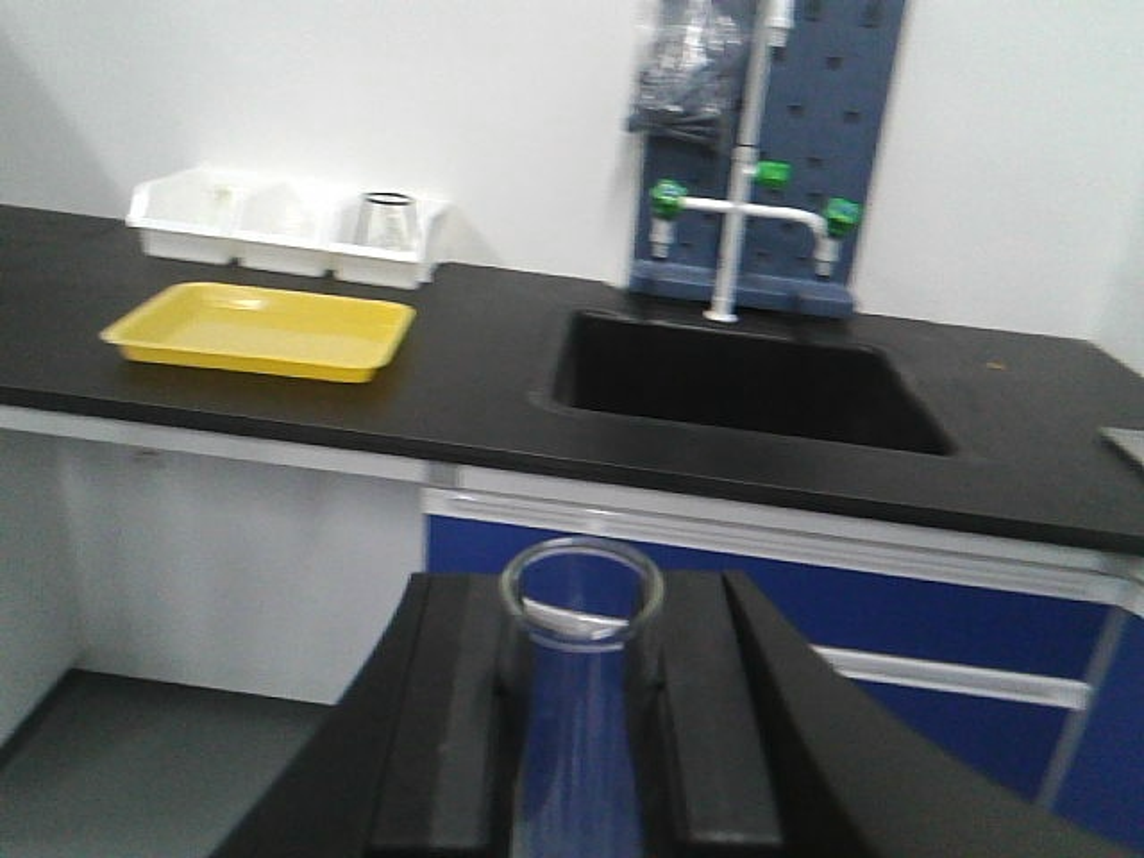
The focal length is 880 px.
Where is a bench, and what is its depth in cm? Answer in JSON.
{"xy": [445, 385], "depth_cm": 110.2}
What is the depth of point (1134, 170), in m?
1.505
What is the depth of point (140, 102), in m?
1.569
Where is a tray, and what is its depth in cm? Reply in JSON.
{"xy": [252, 329], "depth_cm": 120.2}
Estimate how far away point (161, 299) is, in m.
1.183
